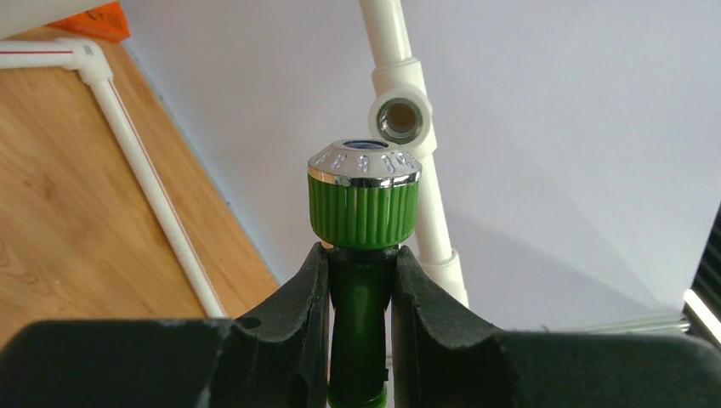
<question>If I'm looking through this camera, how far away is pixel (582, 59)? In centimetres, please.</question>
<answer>56.1 centimeters</answer>
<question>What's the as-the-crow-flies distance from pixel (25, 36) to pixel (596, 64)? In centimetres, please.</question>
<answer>74.3 centimeters</answer>
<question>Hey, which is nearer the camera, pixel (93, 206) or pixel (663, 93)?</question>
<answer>pixel (93, 206)</answer>
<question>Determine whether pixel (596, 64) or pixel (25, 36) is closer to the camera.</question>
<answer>pixel (25, 36)</answer>
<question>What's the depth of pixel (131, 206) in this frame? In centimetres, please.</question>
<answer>48.3 centimeters</answer>
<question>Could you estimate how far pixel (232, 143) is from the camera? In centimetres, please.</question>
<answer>66.0 centimeters</answer>
